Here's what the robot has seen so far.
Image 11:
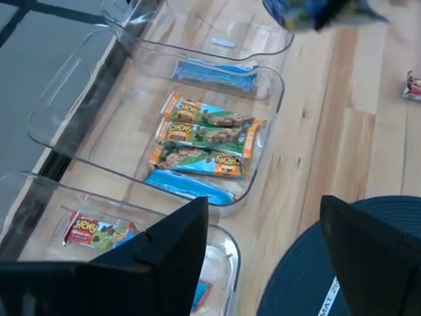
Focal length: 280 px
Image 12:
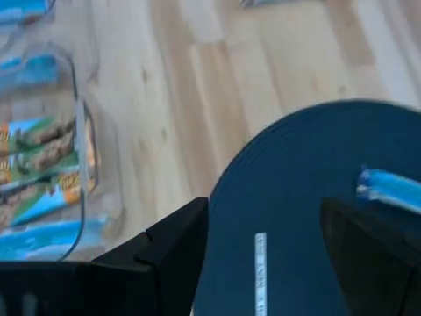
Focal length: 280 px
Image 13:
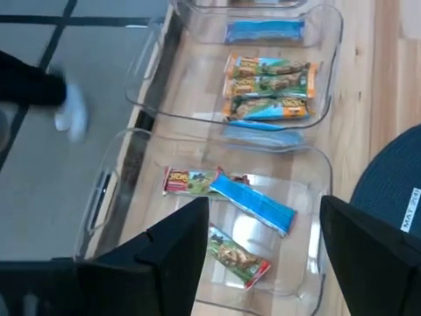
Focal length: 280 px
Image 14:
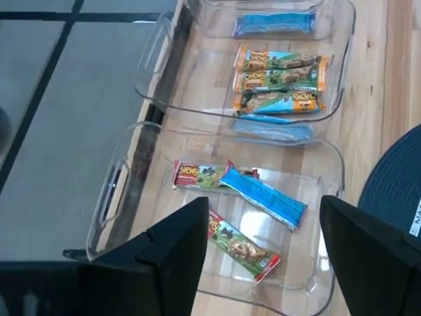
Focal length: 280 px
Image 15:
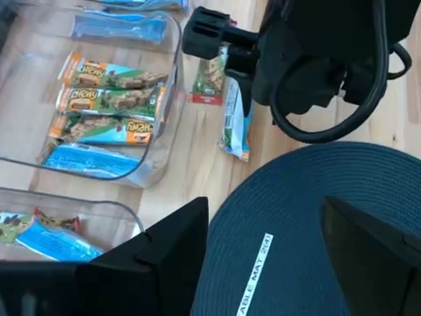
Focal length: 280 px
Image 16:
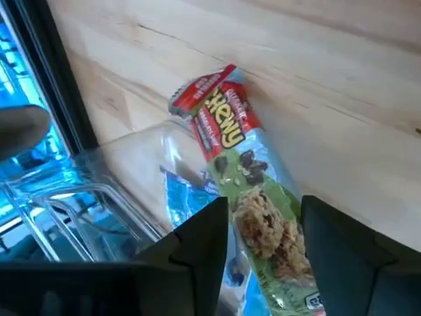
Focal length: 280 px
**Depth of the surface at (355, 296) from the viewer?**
62 millimeters

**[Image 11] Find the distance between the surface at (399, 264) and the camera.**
56 millimeters

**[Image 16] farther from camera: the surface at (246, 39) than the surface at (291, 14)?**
yes

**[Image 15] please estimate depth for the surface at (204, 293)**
305 millimeters

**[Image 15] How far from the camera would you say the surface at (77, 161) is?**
331 millimeters

